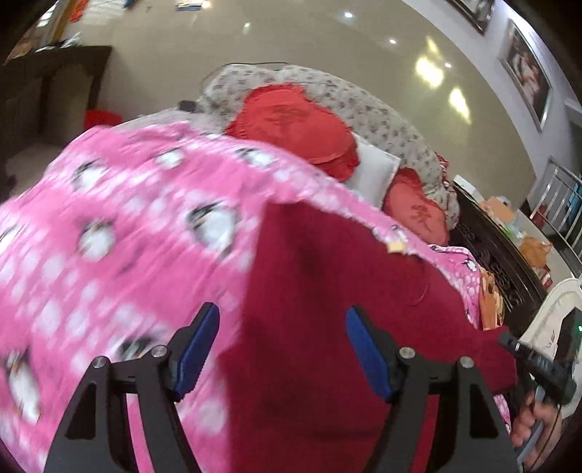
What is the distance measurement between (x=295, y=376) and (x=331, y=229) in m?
0.153

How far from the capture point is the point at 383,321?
0.692 ft

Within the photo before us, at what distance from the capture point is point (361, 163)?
67.5 cm

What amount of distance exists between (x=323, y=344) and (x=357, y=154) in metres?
0.632

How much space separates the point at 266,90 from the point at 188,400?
86.3 centimetres

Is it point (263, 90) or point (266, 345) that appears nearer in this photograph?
point (266, 345)

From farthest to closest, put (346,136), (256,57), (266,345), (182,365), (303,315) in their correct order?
(256,57), (346,136), (303,315), (266,345), (182,365)

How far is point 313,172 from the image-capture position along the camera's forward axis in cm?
35.4

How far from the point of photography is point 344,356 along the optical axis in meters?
0.175

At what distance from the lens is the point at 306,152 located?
0.582 metres

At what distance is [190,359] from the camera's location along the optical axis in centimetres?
7.3

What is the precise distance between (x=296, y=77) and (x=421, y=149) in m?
0.627

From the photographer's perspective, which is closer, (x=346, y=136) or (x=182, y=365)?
(x=182, y=365)

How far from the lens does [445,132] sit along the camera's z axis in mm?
952

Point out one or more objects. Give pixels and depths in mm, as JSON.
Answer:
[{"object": "bed", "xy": [109, 226], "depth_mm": 154}]

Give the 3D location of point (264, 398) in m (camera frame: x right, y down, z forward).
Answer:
(-0.011, 0.104, 0.129)

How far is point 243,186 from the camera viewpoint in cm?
23.7

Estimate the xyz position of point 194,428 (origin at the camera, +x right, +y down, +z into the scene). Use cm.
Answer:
(-5.5, 11.5, 10.0)
